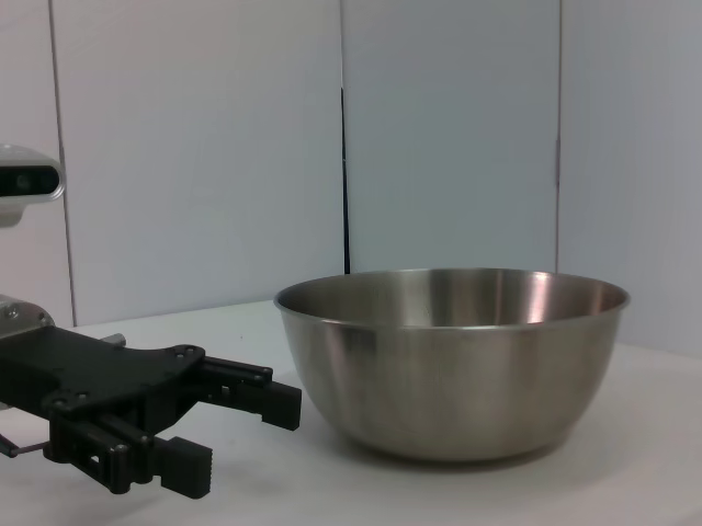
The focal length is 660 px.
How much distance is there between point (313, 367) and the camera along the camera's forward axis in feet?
1.255

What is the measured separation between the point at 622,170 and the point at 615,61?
0.102 metres

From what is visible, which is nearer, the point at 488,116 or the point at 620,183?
the point at 620,183

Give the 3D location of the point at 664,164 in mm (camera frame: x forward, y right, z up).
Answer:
(602, 275, 90)

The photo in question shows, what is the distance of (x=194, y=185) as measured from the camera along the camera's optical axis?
2.886 ft

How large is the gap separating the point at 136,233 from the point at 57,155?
0.129m

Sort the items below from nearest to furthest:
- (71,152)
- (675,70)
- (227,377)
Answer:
(227,377) < (675,70) < (71,152)

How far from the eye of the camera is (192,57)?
0.859 metres

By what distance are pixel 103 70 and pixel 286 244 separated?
336 mm

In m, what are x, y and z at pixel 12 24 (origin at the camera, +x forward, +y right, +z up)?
(0.730, -0.377, 0.262)

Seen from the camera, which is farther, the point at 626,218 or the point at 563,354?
the point at 626,218

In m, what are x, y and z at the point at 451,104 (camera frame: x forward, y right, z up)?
(0.824, 0.115, 0.198)

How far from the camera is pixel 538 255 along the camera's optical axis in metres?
0.735

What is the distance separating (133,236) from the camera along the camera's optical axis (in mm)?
837

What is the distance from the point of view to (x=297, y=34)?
950 mm

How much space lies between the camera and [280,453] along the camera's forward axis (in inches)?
16.05

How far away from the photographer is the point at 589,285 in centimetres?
44.4

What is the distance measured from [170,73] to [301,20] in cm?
21.6

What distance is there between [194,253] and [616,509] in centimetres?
67.0

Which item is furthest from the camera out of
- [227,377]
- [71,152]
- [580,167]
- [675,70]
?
[71,152]

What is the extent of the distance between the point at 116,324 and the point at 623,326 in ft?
1.879

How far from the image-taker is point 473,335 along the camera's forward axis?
1.076ft

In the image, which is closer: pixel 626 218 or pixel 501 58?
pixel 626 218
